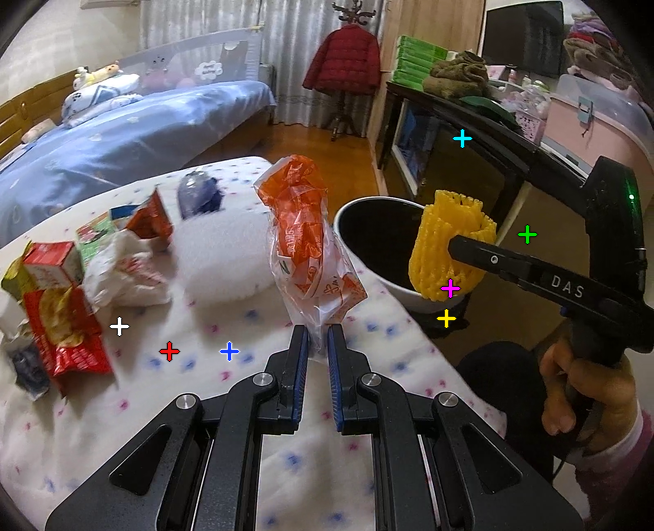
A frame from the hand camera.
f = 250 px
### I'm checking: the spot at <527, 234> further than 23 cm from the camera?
Yes

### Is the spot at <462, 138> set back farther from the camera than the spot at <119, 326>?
Yes

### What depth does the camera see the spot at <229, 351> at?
About 16.3 cm

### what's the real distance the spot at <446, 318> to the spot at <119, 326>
About 32.1 cm

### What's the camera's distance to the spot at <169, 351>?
About 15.4 cm

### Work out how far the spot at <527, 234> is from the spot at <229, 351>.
About 44.4 cm

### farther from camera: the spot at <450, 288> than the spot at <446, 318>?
No

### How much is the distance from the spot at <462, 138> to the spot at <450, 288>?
About 44.3 cm

